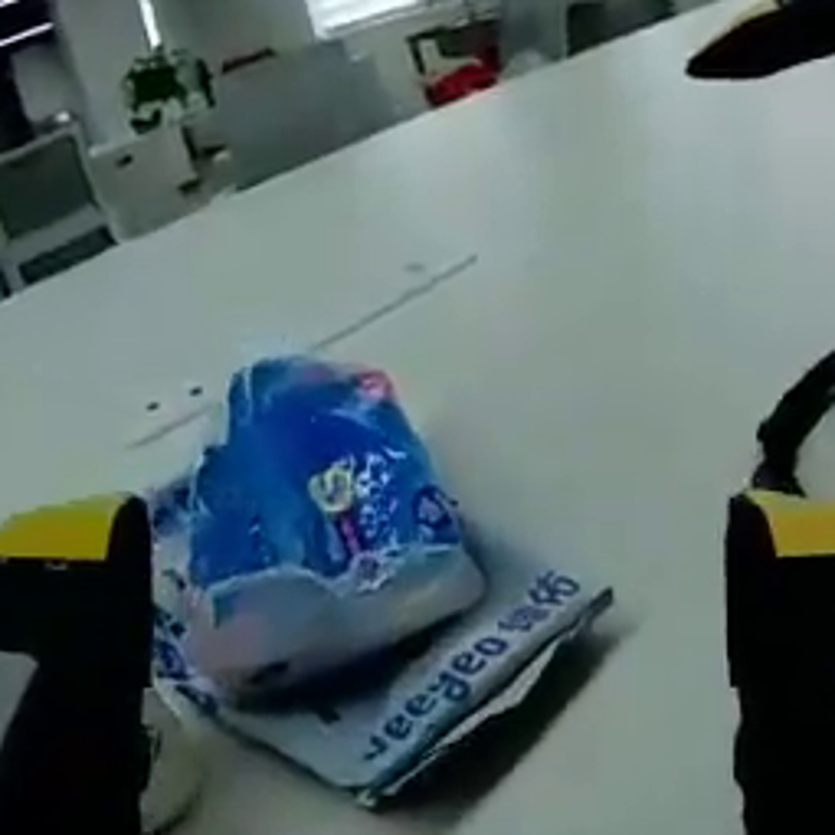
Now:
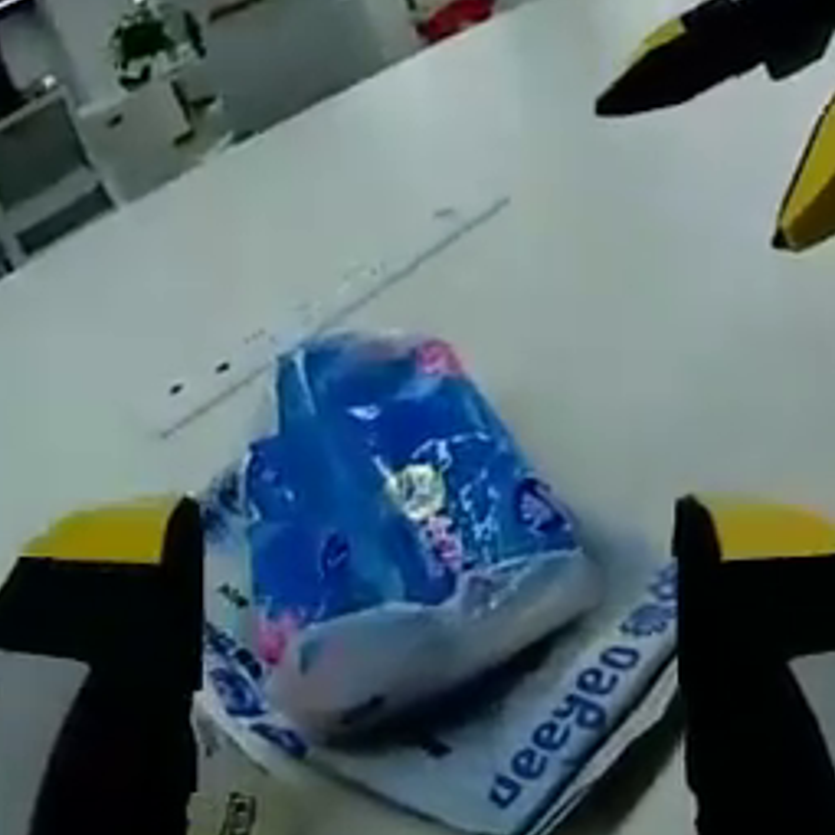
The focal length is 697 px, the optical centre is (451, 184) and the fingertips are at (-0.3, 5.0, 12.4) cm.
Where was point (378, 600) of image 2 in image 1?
[278, 562]
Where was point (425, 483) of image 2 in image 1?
[340, 483]
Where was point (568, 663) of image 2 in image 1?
[447, 648]
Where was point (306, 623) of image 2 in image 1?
[219, 579]
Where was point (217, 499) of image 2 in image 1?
[171, 498]
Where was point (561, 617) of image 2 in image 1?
[446, 609]
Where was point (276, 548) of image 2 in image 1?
[210, 531]
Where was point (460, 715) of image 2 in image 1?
[356, 691]
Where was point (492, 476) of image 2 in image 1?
[397, 479]
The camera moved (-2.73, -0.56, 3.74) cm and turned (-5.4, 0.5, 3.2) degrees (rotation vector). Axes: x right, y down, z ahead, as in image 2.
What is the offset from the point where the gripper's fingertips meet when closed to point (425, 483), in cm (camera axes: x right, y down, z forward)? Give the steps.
In image 1: (340, 483)
Lens distortion: too large to triangulate
Estimated depth ~ 19.8 cm
Right of the camera ~ -0.8 cm
Down from the camera ~ 9.1 cm
From the fingertips = (right, down, depth) - fingertips = (-0.8, 9.1, 19.8) - (-0.3, 5.0, 12.4) = (-0.5, 4.1, 7.4) cm
Is that point where the fingertips would close? no
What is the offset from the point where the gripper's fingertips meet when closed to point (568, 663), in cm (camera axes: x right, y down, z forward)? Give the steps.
In image 1: (447, 648)
Lens distortion: too large to triangulate
Estimated depth ~ 15.8 cm
Right of the camera ~ 3.2 cm
Down from the camera ~ 13.3 cm
From the fingertips = (right, down, depth) - fingertips = (3.2, 13.3, 15.8) - (-0.3, 5.0, 12.4) = (3.5, 8.3, 3.4) cm
Is that point where the fingertips would close? no
